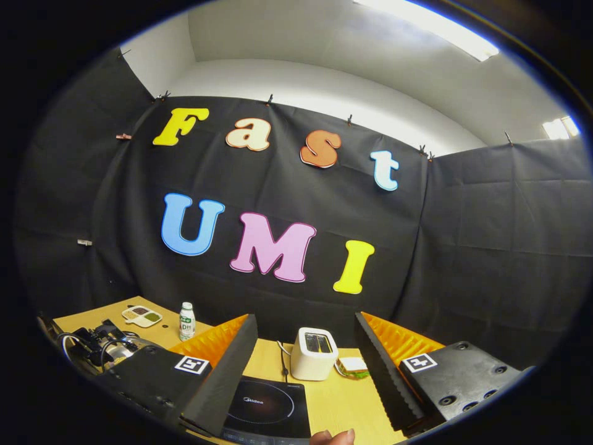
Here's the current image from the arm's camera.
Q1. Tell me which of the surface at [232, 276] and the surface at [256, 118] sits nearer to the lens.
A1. the surface at [232, 276]

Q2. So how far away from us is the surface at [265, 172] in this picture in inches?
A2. 40.4in

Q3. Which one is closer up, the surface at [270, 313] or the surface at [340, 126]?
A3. the surface at [270, 313]

